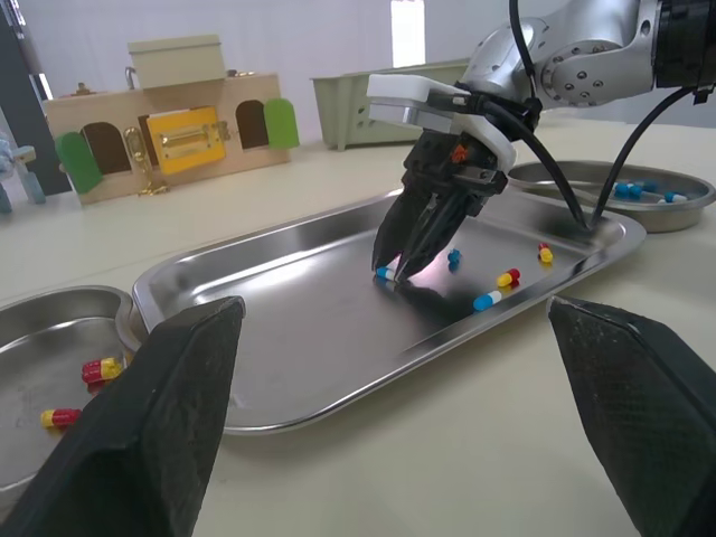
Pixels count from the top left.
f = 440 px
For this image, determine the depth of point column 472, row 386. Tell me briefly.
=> Point column 472, row 386 appears at a camera distance of 204mm.
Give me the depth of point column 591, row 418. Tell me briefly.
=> Point column 591, row 418 lies at roughly 85mm from the camera.
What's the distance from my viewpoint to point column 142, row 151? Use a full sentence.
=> In this image, the depth of point column 142, row 151 is roughly 628mm.
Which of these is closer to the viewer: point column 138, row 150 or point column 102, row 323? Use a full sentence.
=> In the comparison between point column 138, row 150 and point column 102, row 323, the closer to the camera is point column 102, row 323.
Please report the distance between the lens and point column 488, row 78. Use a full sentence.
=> In this image, the depth of point column 488, row 78 is roughly 287mm.
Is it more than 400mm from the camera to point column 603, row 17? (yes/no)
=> No.
